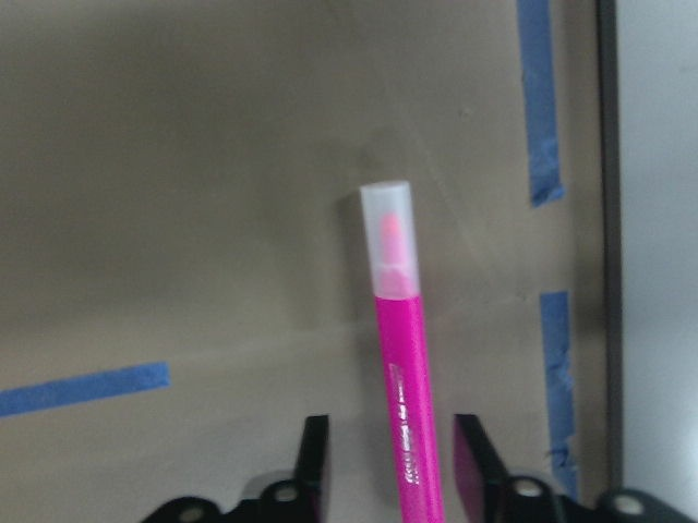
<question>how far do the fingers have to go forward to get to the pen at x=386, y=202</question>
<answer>0.010 m.</answer>
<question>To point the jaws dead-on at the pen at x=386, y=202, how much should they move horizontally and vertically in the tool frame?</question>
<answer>Left 0.001 m and up 0.076 m.</answer>
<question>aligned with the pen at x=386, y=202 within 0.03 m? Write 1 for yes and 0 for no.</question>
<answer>0</answer>
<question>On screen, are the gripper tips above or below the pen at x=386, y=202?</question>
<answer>Below.</answer>
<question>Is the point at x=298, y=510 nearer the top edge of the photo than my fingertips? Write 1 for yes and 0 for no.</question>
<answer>0.</answer>
